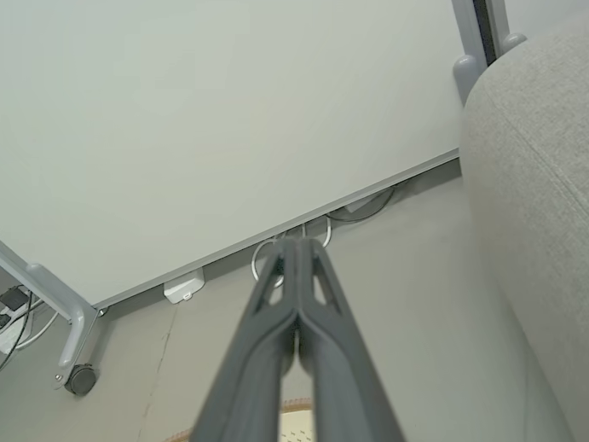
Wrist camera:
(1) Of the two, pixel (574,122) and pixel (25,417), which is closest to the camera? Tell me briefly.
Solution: It's pixel (574,122).
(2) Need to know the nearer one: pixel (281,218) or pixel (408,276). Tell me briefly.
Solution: Pixel (408,276), it seems.
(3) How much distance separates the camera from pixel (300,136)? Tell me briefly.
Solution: Approximately 29.6 inches.
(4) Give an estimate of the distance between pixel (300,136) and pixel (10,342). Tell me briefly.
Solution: It's about 43.1 inches.
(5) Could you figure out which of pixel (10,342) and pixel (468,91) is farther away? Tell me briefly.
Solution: pixel (10,342)
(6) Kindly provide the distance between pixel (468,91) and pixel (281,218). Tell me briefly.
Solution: approx 16.5 inches
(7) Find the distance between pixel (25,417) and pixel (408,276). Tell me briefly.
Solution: Just about 35.9 inches.
